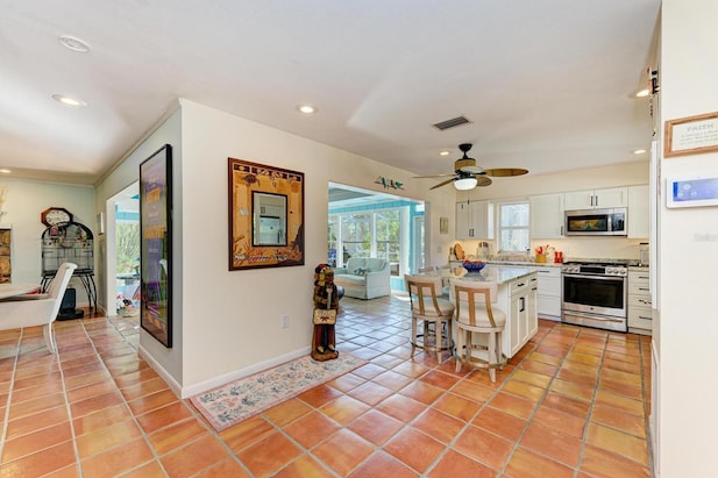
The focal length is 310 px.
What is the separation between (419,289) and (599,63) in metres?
2.29

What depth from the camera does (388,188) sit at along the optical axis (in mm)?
4689

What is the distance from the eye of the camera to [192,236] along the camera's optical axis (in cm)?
262

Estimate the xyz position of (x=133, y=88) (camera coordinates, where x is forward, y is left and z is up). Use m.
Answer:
(2.34, 1.69, 1.12)

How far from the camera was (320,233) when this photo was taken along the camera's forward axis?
3627mm

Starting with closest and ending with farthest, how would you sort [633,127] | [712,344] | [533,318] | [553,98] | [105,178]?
1. [712,344]
2. [553,98]
3. [633,127]
4. [533,318]
5. [105,178]

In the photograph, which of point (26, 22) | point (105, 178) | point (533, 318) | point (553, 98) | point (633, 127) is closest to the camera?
point (26, 22)

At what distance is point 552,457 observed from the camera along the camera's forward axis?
6.10ft

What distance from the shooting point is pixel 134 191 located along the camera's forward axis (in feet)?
15.8

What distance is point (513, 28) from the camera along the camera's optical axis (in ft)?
5.43

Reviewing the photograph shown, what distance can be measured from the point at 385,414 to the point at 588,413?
1.52m

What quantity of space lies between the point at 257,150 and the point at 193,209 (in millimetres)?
847

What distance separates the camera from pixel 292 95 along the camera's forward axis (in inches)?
97.2

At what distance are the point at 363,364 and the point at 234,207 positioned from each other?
6.58 feet

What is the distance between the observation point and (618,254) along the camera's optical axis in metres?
4.90

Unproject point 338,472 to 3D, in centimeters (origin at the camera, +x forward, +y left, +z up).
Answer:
(175, 11, -131)

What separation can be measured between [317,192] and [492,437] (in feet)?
9.08

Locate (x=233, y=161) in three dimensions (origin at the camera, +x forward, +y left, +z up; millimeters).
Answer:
(2848, 1142, 712)

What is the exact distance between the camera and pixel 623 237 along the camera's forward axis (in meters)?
4.83

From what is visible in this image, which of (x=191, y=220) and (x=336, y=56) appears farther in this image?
(x=191, y=220)

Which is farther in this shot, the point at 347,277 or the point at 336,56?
the point at 347,277

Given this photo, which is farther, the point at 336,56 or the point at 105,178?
the point at 105,178

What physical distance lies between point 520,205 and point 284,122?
4.68m
